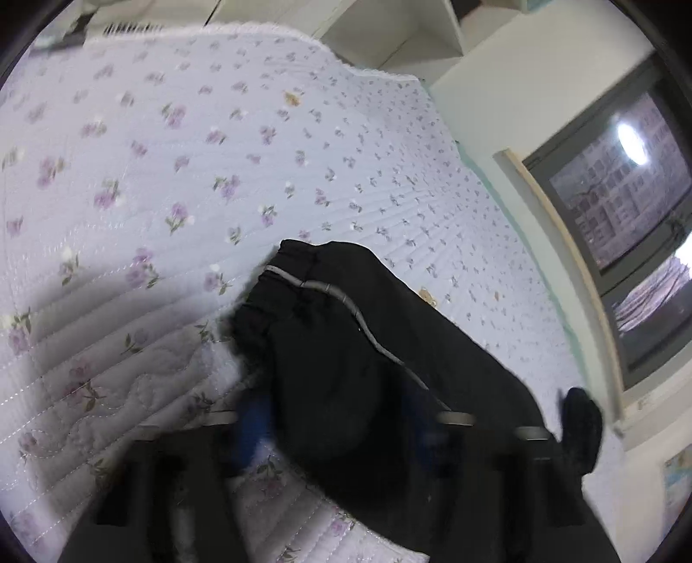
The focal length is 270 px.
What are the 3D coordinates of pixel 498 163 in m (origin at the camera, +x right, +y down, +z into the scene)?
(0.516, -0.428, 0.682)

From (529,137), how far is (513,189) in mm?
199

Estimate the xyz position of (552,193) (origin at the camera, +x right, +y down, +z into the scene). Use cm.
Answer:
(72.6, -34.7, 65.0)

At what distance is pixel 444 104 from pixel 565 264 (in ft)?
2.24

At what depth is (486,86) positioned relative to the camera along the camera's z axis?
58.2 centimetres

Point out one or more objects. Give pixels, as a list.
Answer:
- gathered cuff (281, 277)
- floral quilted bedspread (172, 143)
- black sleeve (346, 346)

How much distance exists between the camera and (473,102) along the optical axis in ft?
2.08

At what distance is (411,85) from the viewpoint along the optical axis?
1.818ft

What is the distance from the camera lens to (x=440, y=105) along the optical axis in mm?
697

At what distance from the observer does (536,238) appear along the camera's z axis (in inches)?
27.57

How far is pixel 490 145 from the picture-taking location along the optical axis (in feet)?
2.21

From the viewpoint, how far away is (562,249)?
25.88 inches

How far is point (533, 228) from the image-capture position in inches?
27.39
